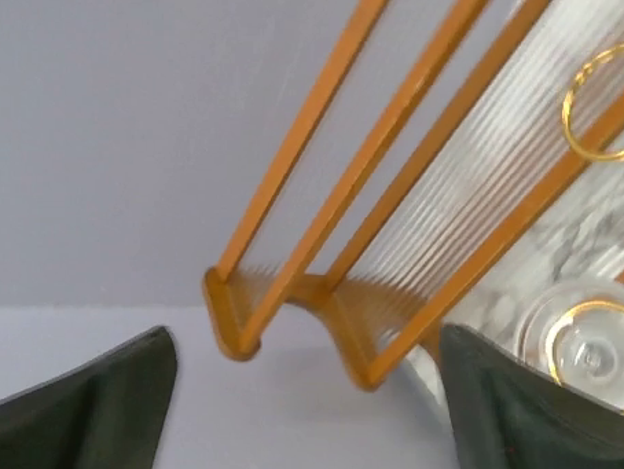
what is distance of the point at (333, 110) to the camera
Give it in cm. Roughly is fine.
Close to 43 centimeters.
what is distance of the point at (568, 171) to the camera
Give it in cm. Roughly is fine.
Close to 39 centimeters.
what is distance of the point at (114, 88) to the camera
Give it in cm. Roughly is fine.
Close to 52 centimeters.
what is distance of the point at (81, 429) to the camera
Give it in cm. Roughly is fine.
Close to 9 centimeters.
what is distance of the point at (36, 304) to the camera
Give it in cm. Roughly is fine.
Close to 61 centimeters.
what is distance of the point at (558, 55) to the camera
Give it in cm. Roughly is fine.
Close to 58 centimeters.
